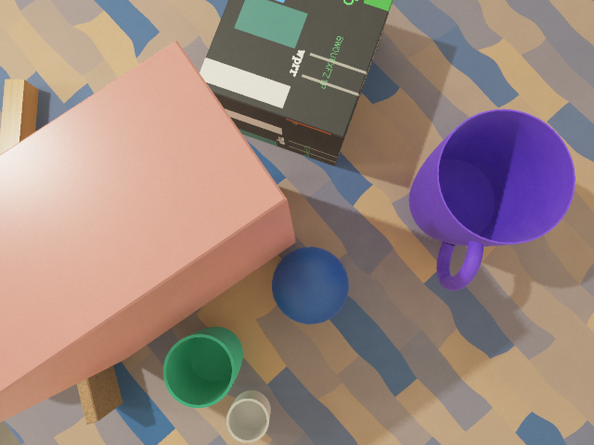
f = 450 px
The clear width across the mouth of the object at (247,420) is 3 cm.
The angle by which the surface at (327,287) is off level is 24 deg.
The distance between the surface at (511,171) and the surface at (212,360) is 28 cm.
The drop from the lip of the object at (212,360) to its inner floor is 6 cm.
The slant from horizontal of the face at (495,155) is 85 deg.
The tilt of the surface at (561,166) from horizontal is 90 deg.
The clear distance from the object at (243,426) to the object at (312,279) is 7 cm.
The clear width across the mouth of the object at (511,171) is 8 cm.
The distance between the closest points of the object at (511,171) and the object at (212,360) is 16 cm.
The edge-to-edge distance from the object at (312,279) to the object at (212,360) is 4 cm.
